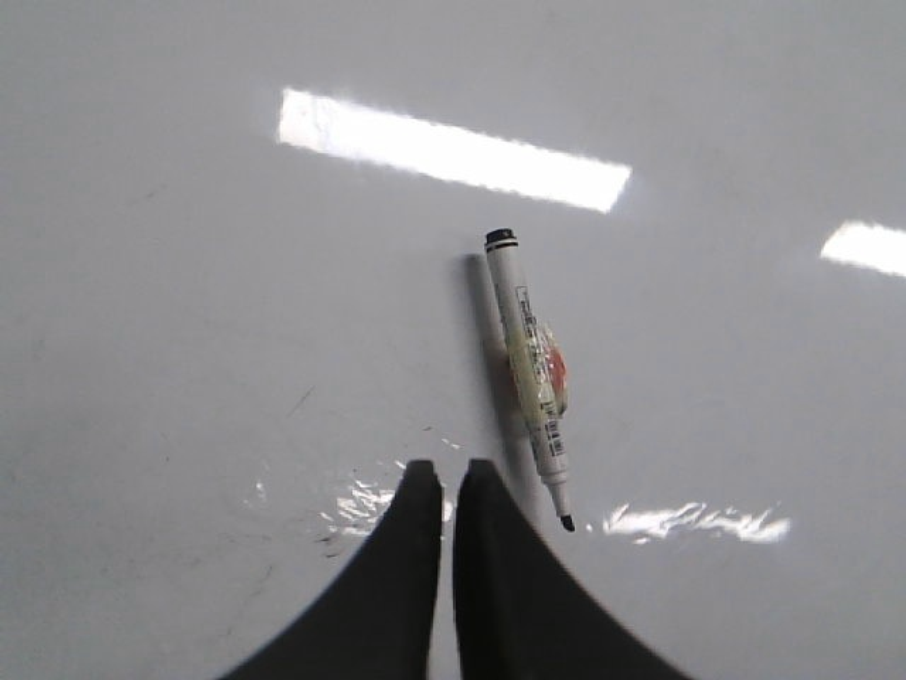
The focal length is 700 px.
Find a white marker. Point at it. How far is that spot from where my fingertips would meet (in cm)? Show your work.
Where the fingertips would meet: at (451, 510), depth ≈ 11.6 cm
White marker: at (524, 339), depth ≈ 31.0 cm
Forward = object depth − fingertip depth = 31.0 − 11.6 = 19.4 cm
Right of the fingertips ≈ 3.2 cm
Down from the fingertips ≈ -2.1 cm
Straight-line distance = √(forward² + right² + down²) = √(19.4² + 3.2² + (-2.1)²) = 19.8 cm
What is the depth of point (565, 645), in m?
0.067
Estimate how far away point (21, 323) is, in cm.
25.4
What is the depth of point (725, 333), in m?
0.383
